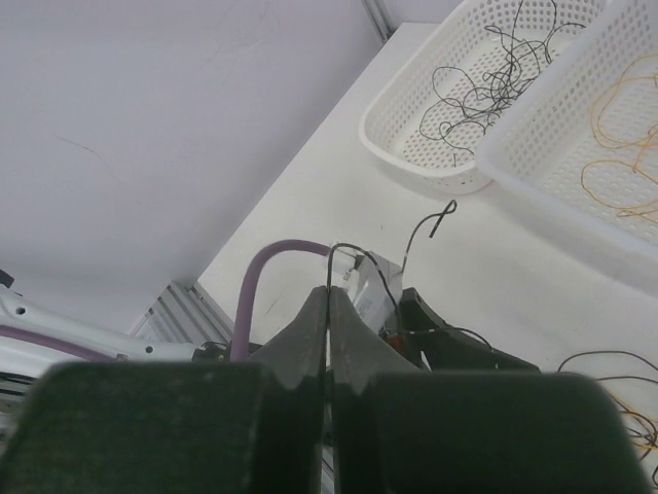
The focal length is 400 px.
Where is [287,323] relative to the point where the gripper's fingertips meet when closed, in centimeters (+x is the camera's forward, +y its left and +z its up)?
(48.3, 6.6, -9.5)

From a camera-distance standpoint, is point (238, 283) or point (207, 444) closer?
point (207, 444)

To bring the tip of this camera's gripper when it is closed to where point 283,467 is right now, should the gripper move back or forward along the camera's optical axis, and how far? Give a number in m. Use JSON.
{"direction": "back", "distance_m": 0.102}

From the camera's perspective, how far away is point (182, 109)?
712 millimetres

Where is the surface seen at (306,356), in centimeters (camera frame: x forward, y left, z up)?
(8.4, 0.5, -2.2)

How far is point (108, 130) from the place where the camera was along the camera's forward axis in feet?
2.135

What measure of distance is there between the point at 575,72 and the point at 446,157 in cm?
19.5

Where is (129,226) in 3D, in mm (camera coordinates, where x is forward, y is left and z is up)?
(737, 372, 47)

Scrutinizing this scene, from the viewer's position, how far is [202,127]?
0.746m

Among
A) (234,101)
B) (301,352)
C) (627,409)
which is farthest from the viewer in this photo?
(234,101)

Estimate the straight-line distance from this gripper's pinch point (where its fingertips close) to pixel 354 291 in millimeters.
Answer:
96

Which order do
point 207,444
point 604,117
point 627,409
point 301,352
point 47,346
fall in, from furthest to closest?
point 604,117, point 627,409, point 47,346, point 301,352, point 207,444

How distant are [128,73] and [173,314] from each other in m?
0.434

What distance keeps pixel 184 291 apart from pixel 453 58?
2.175 feet

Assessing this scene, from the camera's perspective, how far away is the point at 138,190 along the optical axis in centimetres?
72.2

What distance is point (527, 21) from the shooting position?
2.075ft

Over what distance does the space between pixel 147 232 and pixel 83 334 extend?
0.494m

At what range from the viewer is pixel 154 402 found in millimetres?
32

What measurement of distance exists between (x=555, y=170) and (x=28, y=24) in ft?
2.396

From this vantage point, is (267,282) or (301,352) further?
(267,282)

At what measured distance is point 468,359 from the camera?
31.3 centimetres

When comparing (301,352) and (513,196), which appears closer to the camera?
(301,352)

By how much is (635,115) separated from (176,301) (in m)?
0.801

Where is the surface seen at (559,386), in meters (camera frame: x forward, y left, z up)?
(0.033, -0.019, -0.011)

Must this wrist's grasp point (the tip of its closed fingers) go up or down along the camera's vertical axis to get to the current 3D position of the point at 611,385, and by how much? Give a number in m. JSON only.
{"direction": "down", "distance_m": 0.114}

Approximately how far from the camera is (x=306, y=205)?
2.423 feet

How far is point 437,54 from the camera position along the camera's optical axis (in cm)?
66.1
